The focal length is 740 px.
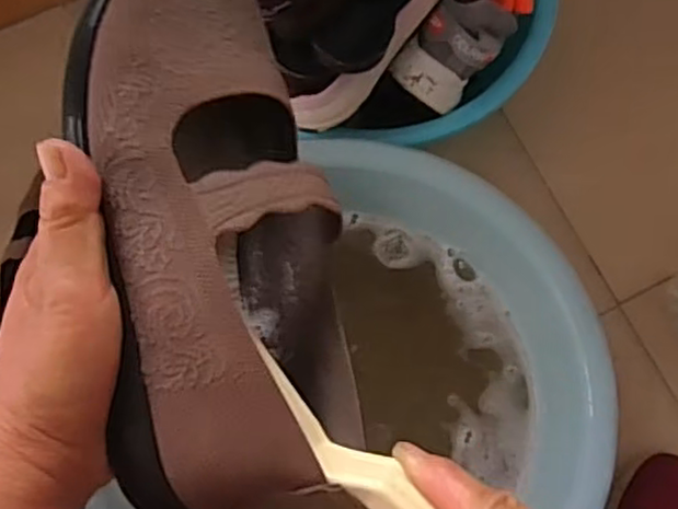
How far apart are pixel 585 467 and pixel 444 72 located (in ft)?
1.190

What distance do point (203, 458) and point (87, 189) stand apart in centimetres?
10.7

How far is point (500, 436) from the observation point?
67.4 cm

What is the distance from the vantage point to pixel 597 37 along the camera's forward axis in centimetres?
113.2

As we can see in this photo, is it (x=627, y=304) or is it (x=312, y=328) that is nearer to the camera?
(x=312, y=328)

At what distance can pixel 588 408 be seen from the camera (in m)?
0.600

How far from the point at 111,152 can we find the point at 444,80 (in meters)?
0.457

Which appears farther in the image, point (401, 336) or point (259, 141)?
point (401, 336)

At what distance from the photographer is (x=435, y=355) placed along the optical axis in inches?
27.22

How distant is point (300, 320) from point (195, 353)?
6.4 cm

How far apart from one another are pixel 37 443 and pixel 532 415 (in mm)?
518

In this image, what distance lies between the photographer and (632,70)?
45.14 inches

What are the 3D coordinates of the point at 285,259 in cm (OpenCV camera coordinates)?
(-2.4, 0.3, 32.7)

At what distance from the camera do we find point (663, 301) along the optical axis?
783mm

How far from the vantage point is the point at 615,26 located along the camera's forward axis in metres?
1.125

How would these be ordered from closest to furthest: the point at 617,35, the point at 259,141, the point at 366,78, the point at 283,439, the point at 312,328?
the point at 283,439 → the point at 312,328 → the point at 259,141 → the point at 366,78 → the point at 617,35

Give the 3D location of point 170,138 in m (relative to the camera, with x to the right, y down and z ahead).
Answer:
(-0.064, -0.044, 0.280)

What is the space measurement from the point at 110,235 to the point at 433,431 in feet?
1.484

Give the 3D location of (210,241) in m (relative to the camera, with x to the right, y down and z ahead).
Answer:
(-0.047, -0.004, 0.269)

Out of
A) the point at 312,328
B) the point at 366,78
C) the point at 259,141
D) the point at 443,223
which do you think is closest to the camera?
the point at 312,328

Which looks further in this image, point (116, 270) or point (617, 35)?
point (617, 35)

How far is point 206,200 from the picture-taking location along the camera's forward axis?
27.4 centimetres

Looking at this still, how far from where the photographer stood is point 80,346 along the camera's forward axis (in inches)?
10.34
